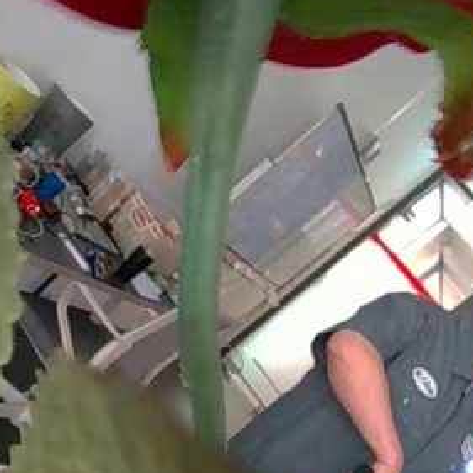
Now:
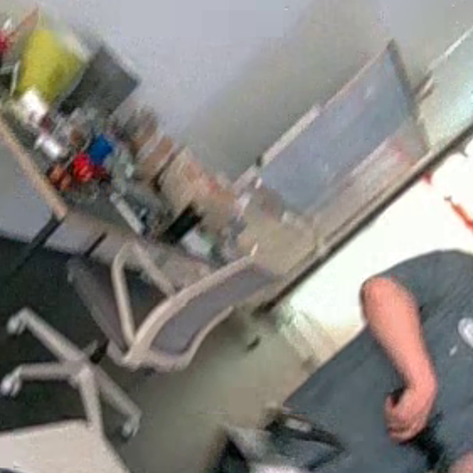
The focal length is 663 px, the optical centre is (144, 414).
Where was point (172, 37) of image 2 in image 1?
[127, 83]
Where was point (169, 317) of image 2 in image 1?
[115, 358]
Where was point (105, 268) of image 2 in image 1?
[50, 307]
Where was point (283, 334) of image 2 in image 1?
[234, 379]
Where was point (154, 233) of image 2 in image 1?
[102, 274]
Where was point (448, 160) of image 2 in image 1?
[394, 220]
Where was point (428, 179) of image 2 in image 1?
[375, 237]
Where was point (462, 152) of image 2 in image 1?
[407, 213]
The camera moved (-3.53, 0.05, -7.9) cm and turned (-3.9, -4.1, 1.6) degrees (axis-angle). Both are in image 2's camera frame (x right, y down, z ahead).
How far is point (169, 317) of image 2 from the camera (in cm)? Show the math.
In image 1: (115, 358)
Lens distortion: small
With the camera's turn undone = (115, 358) rotated by (3.9, 4.1, -1.6) degrees = (160, 312)
Parallax in x = 160 - 169 = -9 px, too small to triangulate
Depth ≈ 221.0 cm
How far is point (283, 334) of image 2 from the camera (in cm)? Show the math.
In image 1: (234, 379)
Lens distortion: small
With the camera's turn undone = (234, 379) rotated by (3.9, 4.1, -1.6) degrees = (282, 330)
Parallax in y = 330 - 334 = -4 px, too small to triangulate
Depth ≈ 587.0 cm
